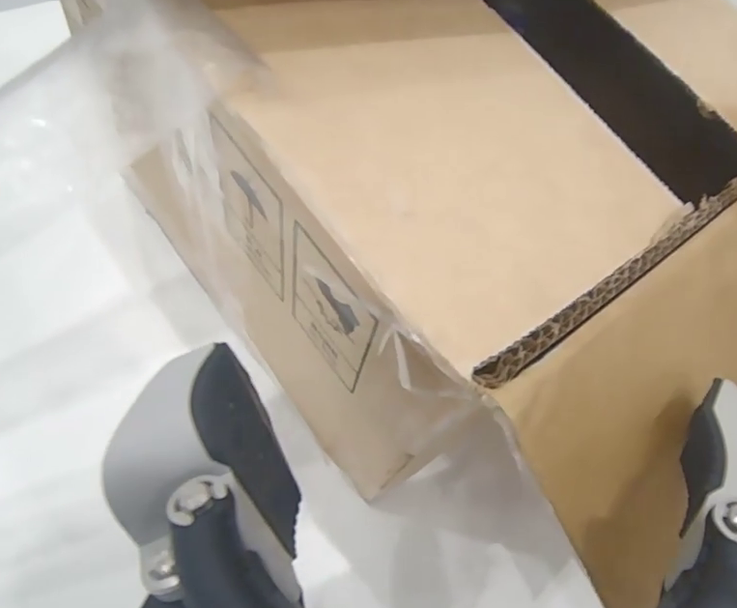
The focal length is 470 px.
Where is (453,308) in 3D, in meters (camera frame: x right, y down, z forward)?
(0.019, 0.001, 0.100)

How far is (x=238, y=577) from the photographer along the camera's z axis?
2.73 inches

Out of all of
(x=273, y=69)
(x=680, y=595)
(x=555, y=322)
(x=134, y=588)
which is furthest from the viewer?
(x=134, y=588)

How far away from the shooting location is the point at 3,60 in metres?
0.337

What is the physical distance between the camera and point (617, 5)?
0.660 feet

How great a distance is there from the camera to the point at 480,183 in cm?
11.9

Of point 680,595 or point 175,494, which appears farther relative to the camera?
point 175,494

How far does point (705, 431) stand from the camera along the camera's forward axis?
8.7cm

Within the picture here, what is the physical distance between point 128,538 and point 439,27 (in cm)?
23.3

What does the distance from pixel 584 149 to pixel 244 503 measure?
5.00 inches

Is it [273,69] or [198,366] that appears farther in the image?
[273,69]

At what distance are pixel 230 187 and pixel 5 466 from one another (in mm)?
173

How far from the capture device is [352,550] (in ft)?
0.708

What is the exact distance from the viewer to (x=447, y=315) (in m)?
0.100

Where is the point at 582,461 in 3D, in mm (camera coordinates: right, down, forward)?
(48, 36, 95)

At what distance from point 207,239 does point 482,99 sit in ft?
0.405

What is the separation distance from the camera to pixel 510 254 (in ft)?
0.360

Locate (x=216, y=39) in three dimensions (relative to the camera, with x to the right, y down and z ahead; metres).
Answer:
(-0.036, -0.064, 0.128)

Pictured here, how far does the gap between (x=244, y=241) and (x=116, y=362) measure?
13.1 centimetres

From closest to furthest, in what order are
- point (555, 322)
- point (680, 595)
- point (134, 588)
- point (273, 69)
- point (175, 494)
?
1. point (680, 595)
2. point (175, 494)
3. point (555, 322)
4. point (273, 69)
5. point (134, 588)

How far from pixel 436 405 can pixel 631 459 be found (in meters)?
0.051

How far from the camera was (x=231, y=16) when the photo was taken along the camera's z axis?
0.133 meters

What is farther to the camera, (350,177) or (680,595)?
(350,177)
